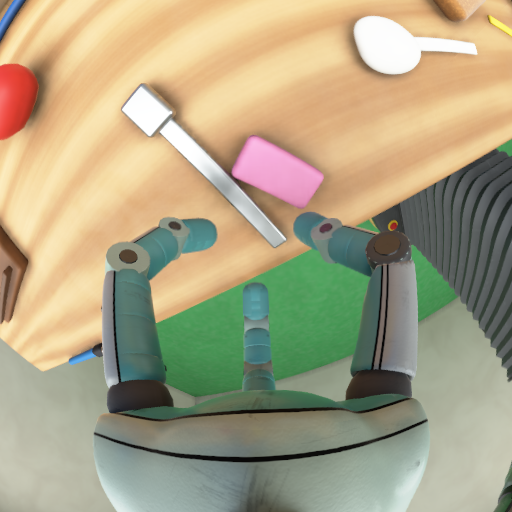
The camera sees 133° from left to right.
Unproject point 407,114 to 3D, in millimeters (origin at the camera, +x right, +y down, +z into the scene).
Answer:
(102, -95, 102)

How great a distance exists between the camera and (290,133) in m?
0.115

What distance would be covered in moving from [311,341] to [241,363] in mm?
662

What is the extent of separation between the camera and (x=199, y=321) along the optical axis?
4.708ft

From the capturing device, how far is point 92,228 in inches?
5.67

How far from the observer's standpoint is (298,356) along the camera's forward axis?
1787mm

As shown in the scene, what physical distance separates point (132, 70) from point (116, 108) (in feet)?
0.086

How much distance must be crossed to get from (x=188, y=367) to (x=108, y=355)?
2.194 metres

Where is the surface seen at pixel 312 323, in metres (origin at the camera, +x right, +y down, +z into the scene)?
(0.405, 0.483, 1.498)

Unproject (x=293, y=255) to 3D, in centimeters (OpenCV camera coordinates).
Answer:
(2.9, 0.0, 17.0)

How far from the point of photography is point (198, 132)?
112mm

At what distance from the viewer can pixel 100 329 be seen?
22.5 centimetres

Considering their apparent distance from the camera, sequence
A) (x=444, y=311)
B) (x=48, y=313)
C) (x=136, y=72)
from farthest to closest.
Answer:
(x=444, y=311), (x=48, y=313), (x=136, y=72)

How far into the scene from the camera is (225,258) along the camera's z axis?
0.167m

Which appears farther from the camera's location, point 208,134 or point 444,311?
point 444,311

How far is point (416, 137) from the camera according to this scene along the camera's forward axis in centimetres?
11.1

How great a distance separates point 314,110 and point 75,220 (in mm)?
194

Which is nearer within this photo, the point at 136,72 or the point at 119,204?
the point at 136,72

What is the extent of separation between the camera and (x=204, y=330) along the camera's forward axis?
1.499 m

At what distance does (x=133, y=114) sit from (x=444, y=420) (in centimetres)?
221.3

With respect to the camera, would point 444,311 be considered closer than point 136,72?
No

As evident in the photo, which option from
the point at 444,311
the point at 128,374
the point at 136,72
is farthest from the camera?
the point at 444,311

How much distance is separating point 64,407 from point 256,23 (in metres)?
2.311
